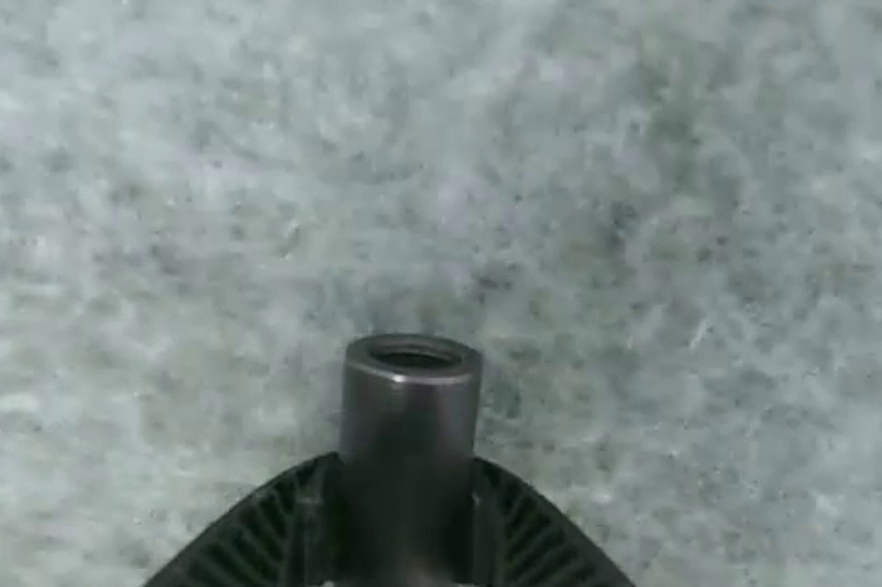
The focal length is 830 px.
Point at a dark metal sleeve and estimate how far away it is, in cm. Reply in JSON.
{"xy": [409, 398], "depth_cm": 10.9}
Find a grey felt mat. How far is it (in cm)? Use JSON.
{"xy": [68, 184], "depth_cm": 11.7}
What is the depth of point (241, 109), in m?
0.117
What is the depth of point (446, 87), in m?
0.117
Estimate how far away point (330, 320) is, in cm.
12.2
